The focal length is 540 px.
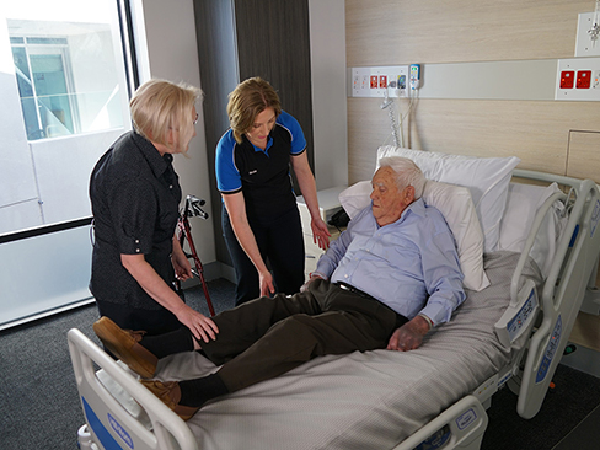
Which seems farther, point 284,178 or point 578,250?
point 284,178

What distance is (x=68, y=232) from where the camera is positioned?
3.48 m

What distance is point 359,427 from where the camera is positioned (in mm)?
1483

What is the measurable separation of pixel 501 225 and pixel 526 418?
2.60 ft

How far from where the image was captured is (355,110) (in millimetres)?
3492

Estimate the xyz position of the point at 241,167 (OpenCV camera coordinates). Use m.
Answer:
(-0.25, -0.25, 2.34)

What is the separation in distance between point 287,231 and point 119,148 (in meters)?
1.07

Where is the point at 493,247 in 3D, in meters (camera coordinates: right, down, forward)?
(0.82, 0.10, 2.34)

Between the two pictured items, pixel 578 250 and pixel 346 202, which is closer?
pixel 578 250

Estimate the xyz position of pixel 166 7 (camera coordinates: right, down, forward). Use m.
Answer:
(-0.82, -1.33, 3.32)

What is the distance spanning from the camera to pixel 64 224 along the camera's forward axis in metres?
3.43

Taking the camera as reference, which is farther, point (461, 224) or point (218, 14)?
point (218, 14)

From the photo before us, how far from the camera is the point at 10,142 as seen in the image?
3148 millimetres

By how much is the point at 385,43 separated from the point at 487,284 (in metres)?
1.70

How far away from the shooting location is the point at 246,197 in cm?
245

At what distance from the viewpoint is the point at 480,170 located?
8.18 feet

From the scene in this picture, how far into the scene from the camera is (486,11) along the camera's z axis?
2705 mm

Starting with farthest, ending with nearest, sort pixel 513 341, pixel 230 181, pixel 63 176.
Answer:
pixel 63 176, pixel 230 181, pixel 513 341

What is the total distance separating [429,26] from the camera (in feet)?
9.74

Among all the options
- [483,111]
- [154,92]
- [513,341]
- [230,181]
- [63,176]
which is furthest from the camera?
[63,176]

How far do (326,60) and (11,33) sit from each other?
1870 millimetres

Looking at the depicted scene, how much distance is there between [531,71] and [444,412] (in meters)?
1.72

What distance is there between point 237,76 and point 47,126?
3.95 feet
